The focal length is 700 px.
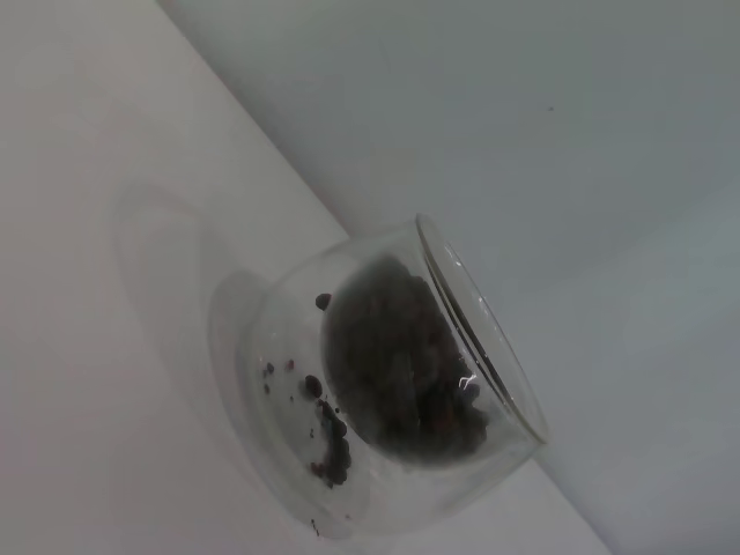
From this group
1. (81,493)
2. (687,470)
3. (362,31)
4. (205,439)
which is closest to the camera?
(81,493)

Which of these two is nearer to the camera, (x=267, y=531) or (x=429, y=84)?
(x=267, y=531)

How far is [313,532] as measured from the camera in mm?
230

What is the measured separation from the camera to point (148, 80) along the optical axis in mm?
305

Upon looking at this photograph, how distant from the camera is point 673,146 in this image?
1.614 feet

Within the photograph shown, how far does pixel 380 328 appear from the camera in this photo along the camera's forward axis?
20.8 centimetres

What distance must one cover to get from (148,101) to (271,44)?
5.19 inches

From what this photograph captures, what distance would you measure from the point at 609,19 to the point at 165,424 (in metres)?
0.365

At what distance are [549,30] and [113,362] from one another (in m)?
0.343

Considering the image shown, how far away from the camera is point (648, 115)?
18.61 inches

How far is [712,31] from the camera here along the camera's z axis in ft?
1.446

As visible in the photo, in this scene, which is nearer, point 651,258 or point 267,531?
point 267,531

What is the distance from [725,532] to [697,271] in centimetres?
45.9

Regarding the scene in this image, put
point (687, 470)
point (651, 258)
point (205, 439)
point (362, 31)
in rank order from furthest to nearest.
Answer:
point (687, 470)
point (651, 258)
point (362, 31)
point (205, 439)

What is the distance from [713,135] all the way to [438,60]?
8.27 inches

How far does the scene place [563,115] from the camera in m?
0.463

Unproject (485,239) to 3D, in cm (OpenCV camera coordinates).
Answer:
(9.1, -3.0, 52.2)

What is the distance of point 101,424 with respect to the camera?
0.558 feet

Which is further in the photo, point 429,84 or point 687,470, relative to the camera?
point 687,470

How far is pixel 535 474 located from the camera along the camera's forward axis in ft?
2.203

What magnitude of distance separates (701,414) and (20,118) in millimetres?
679

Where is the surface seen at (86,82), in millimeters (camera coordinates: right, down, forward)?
(-99, -71, 254)

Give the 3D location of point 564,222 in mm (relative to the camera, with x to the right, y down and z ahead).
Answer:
(149, -43, 522)
